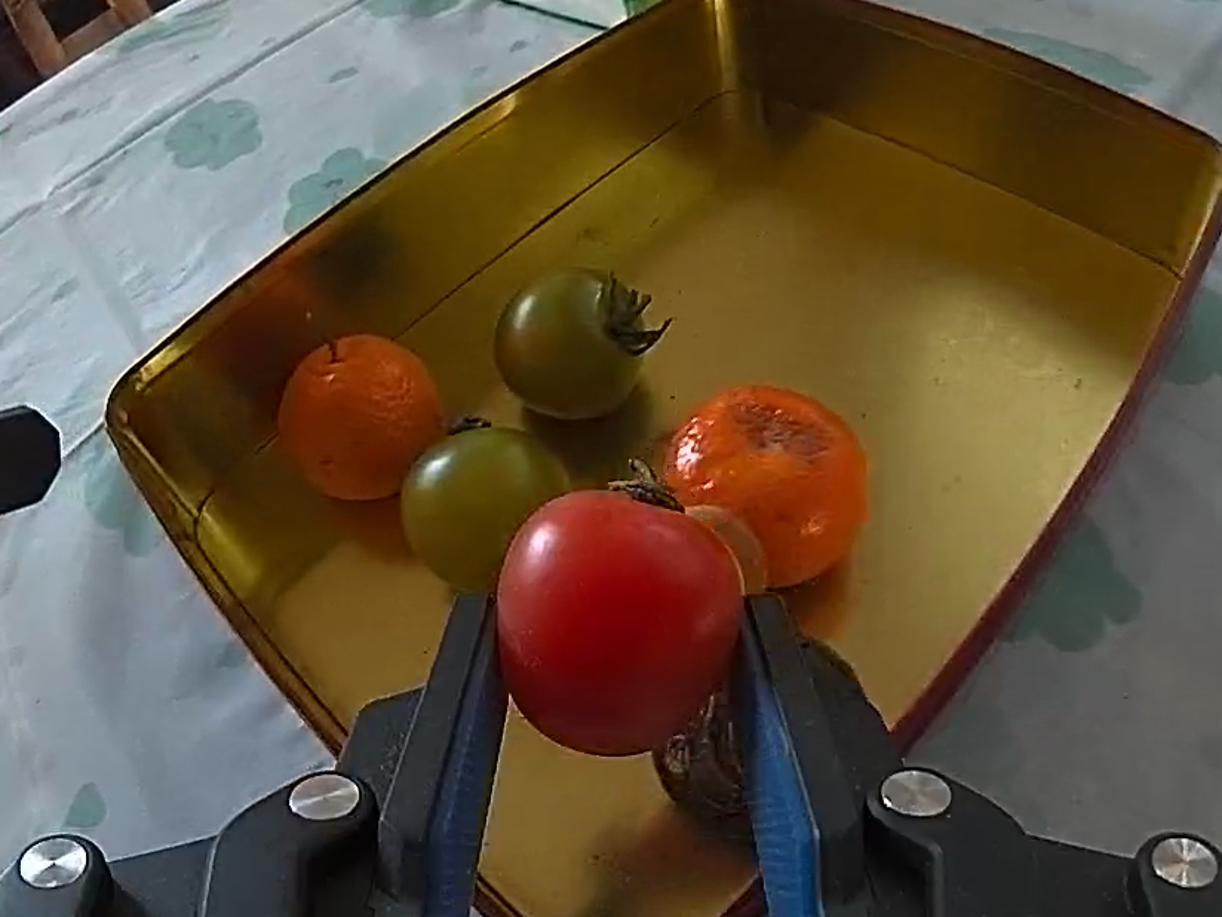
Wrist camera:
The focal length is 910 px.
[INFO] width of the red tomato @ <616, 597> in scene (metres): 0.03
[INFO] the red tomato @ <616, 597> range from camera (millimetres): 104
